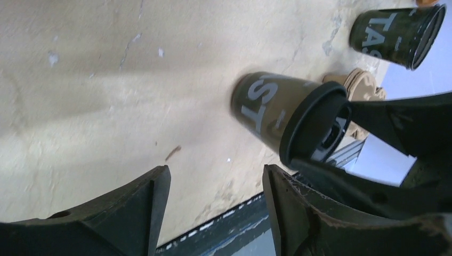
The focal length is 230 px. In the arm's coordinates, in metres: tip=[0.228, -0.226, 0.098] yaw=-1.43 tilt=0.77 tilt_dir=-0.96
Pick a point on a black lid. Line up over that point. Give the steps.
Black lid: at (319, 122)
Going straight down, the gripper lands at: (156, 121)
Error right in the image ≈ 0.089 m
Error up in the image ≈ 0.012 m
Image right, in the arm's axes = (cos(yaw), sin(yaw)) = (cos(-1.43), sin(-1.43)) = (0.140, -0.990)
Image up, in the arm's axes = (-sin(yaw), cos(yaw)) = (0.990, 0.140)
Move = error right * image right + error up * image up = 0.089 * (0.140, -0.990) + 0.012 * (0.990, 0.140) = (0.024, -0.086) m
Target = tip + move = (0.228, -0.226) + (0.024, -0.086) = (0.252, -0.312) m
Length of the move = sqrt(0.024^2 + (-0.086)^2) = 0.089 m
Lined up before moving (within 0.02 m)? 0.089 >= 0.02, so no
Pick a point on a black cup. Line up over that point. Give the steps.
Black cup: at (394, 33)
Going straight down, the gripper lands at: (156, 121)
Error right in the image ≈ 0.333 m
Error up in the image ≈ 0.059 m
Image right, in the arm's axes = (cos(yaw), sin(yaw)) = (cos(-1.43), sin(-1.43)) = (0.140, -0.990)
Image up, in the arm's axes = (-sin(yaw), cos(yaw)) = (0.990, 0.140)
Move = error right * image right + error up * image up = 0.333 * (0.140, -0.990) + 0.059 * (0.990, 0.140) = (0.105, -0.321) m
Target = tip + move = (0.228, -0.226) + (0.105, -0.321) = (0.333, -0.547) m
Length of the move = sqrt(0.105^2 + (-0.321)^2) = 0.338 m
Lined up before moving (within 0.02 m)? 0.338 >= 0.02, so no
